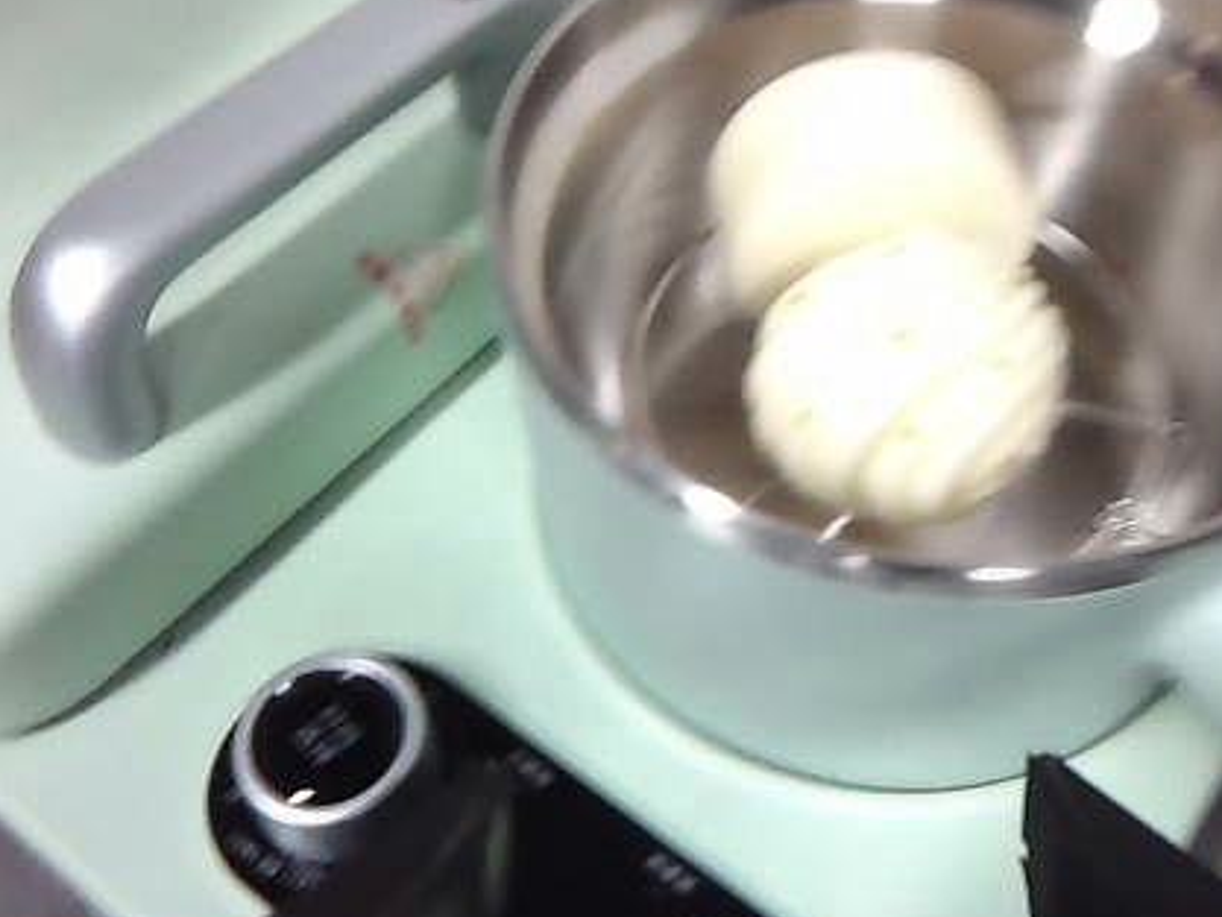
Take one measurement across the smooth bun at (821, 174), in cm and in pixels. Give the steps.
Real span: about 6.2 cm
Edge pixels: (706, 202), (1005, 130)
Apparent span = sqrt((1005 - 706)^2 + (202 - 130)^2) = 308 px
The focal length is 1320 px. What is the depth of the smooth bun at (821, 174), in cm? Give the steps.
Depth = focal length * real span / apparent span = 1320 * 6.2 / 308 = 26.6 cm
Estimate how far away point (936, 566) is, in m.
0.18
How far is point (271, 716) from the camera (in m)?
0.23
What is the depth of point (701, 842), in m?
0.25
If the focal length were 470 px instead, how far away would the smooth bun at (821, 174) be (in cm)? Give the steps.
Depth = focal length * real span / apparent span = 470 * 6.2 / 308 = 9.5 cm
